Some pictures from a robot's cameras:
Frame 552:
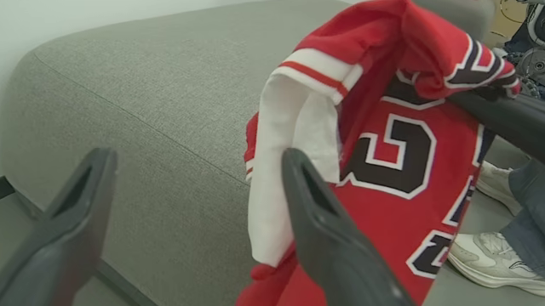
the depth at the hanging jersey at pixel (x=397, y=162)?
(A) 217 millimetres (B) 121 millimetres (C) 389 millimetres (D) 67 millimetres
(A) 217 millimetres
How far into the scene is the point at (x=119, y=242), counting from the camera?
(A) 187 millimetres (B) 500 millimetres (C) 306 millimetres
(B) 500 millimetres
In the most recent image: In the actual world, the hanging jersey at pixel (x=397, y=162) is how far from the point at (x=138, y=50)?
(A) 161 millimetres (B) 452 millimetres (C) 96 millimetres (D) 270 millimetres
(B) 452 millimetres
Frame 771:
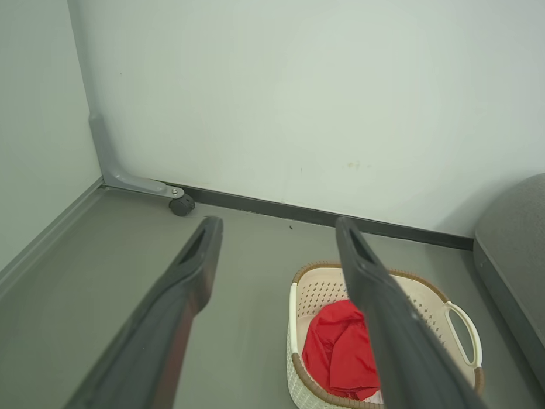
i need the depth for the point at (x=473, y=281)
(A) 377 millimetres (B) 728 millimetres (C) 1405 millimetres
(B) 728 millimetres
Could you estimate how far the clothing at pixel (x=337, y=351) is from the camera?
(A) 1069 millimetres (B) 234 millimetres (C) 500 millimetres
(C) 500 millimetres
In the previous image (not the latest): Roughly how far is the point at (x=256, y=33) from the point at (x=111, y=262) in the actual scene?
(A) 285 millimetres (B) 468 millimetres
(B) 468 millimetres
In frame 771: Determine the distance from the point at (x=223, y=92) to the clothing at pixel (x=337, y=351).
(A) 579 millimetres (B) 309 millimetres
(A) 579 millimetres
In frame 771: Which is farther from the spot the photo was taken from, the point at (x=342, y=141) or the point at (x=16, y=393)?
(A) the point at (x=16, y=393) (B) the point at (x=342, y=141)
(B) the point at (x=342, y=141)
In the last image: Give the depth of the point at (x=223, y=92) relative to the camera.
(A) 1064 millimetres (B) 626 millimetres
(B) 626 millimetres
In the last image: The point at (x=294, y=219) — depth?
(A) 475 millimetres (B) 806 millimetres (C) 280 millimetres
(B) 806 millimetres
